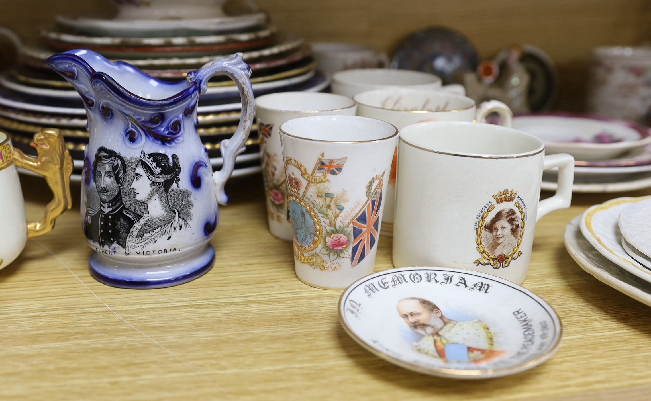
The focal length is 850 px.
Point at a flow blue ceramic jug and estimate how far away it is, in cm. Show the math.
Pixel: (150, 169)
Endpoints: (140, 71), (156, 286)
Apparent span = √((156 − 140)² + (286 − 71)²) = 216 px
Physical span ≈ 12.3 cm
Distance = focal length × physical span ÷ apparent span = 850 × 12.3 ÷ 216 = 48.4 cm
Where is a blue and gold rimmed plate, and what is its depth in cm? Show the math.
Pixel: (450, 321)
Endpoints: (338, 308), (561, 335)
Apparent span = √((561 − 338)² + (335 − 308)²) = 225 px
Physical span ≈ 12.0 cm
Distance = focal length × physical span ÷ apparent span = 850 × 12.0 ÷ 225 = 45.3 cm
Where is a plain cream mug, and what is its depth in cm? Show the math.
Pixel: (419, 112)
Endpoints: (358, 114), (497, 100)
Apparent span = √((497 − 358)² + (114 − 100)²) = 140 px
Physical span ≈ 9.5 cm
Distance = focal length × physical span ÷ apparent span = 850 × 9.5 ÷ 140 = 57.7 cm
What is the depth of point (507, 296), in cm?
47.2
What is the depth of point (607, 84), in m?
0.74
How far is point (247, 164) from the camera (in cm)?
59.2
